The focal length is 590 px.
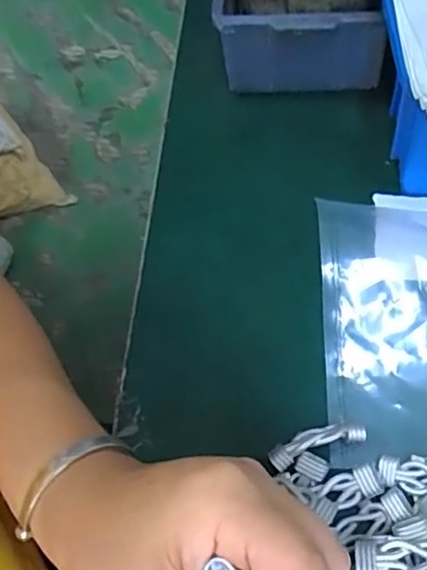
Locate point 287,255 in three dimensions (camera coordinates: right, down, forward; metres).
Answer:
(0.042, -0.015, 0.323)

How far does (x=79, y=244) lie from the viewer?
4.355 ft

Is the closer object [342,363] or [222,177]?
[342,363]

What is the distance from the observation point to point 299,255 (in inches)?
12.66

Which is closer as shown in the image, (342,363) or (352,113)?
(342,363)

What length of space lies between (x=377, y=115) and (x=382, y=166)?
0.04m

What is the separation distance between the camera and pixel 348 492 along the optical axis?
247 millimetres

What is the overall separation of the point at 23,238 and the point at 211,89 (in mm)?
1069

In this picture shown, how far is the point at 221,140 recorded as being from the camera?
14.42 inches

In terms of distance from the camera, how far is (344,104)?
36.1 cm

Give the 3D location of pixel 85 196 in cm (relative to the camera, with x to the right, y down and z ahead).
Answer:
(-27.7, -18.8, 140.2)

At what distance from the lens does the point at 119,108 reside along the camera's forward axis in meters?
1.50

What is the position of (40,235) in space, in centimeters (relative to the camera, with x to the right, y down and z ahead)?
(-36.9, -9.8, 137.2)

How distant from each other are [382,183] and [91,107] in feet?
4.36

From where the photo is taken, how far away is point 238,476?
0.19 meters

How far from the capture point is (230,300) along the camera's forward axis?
31.6 centimetres

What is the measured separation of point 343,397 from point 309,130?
167mm

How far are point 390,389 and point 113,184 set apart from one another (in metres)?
1.17

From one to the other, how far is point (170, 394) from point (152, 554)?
0.371 ft

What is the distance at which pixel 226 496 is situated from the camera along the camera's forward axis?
0.18m
